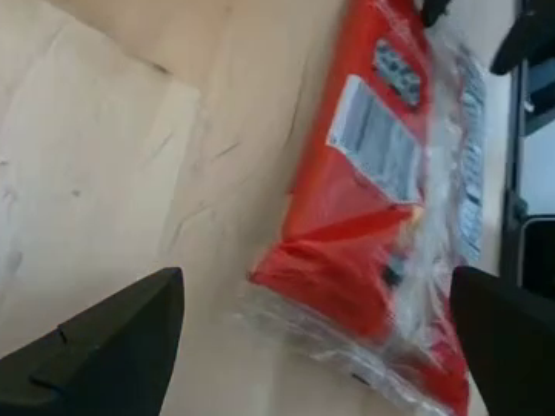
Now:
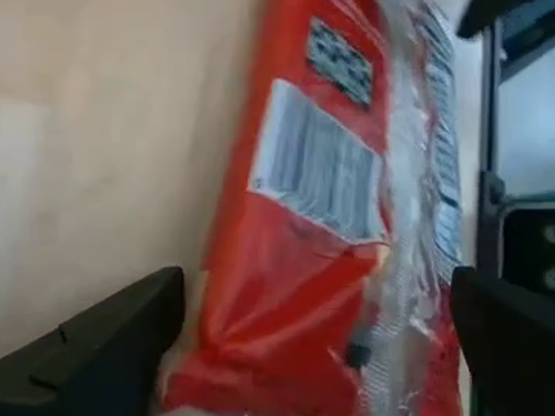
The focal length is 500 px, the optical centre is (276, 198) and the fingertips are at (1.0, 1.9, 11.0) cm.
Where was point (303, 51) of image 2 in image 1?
[371, 59]
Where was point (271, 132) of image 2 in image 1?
[344, 107]
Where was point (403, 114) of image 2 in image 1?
[441, 122]
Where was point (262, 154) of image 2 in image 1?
[337, 121]
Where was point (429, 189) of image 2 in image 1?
[457, 183]
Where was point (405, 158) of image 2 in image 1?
[439, 153]
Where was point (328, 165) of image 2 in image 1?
[382, 142]
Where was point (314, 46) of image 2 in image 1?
[378, 58]
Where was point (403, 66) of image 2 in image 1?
[443, 88]
